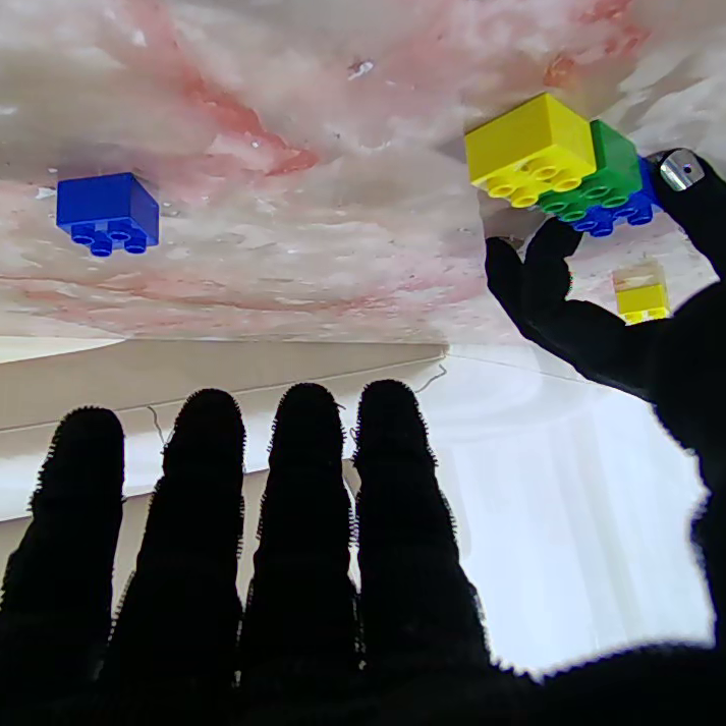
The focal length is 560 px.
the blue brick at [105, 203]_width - 1.6 inches.
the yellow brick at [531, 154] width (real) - 1.7 inches.
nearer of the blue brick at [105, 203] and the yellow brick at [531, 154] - The yellow brick.
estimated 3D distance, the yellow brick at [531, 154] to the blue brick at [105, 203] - 6.2 inches.
